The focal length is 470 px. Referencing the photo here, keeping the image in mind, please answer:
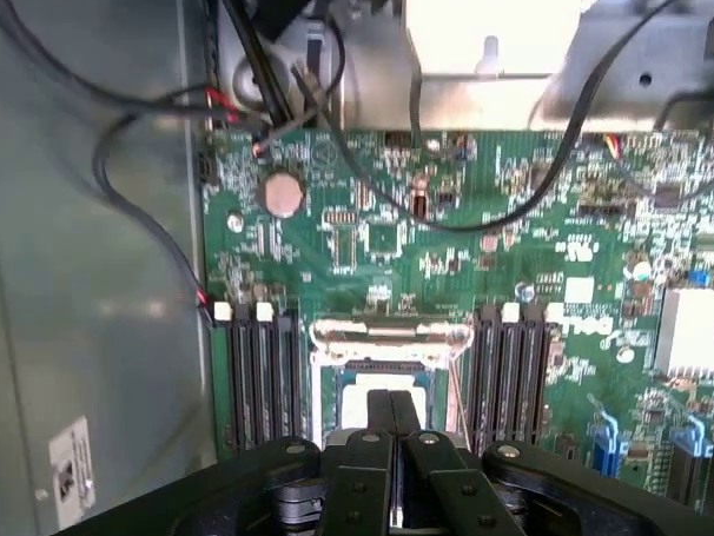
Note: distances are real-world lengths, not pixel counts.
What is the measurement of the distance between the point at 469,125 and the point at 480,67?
0.097m

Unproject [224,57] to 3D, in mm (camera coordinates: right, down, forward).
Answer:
(-66, -105, 230)

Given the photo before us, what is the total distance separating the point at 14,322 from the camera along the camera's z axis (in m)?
0.114

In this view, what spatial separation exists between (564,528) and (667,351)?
17.4 centimetres

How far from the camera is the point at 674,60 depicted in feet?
0.716

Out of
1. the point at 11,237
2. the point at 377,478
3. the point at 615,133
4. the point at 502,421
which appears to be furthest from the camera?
the point at 502,421

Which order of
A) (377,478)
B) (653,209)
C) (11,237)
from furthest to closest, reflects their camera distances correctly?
(653,209) > (11,237) > (377,478)

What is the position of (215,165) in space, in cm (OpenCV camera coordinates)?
(-6.8, -4.9, 22.4)

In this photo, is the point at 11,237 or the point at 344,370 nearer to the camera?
the point at 11,237

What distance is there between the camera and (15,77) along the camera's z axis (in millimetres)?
115

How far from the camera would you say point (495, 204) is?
0.727 ft

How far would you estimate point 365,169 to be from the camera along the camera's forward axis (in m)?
0.222

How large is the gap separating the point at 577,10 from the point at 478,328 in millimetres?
142

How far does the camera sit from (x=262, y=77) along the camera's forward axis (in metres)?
0.219

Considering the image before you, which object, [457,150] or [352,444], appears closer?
[352,444]

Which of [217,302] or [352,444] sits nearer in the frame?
[352,444]

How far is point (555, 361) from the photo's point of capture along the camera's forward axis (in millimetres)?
235

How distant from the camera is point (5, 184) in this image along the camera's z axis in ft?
0.365

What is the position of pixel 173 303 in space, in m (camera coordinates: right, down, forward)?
(-0.082, 0.016, 0.206)

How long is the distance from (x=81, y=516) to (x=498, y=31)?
191 mm

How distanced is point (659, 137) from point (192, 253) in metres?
0.226

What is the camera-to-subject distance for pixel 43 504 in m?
0.124

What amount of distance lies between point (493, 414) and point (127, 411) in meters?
0.172
